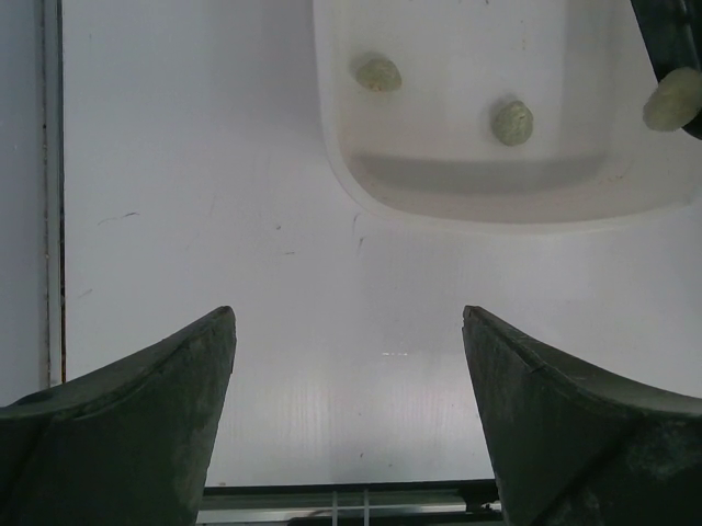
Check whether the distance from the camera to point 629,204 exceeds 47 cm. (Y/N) N
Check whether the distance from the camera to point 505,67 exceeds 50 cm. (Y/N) N
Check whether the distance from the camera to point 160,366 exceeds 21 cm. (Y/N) N
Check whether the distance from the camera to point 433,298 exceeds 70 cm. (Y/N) N
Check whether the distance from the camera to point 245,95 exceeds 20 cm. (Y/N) Y
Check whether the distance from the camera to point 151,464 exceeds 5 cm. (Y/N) Y
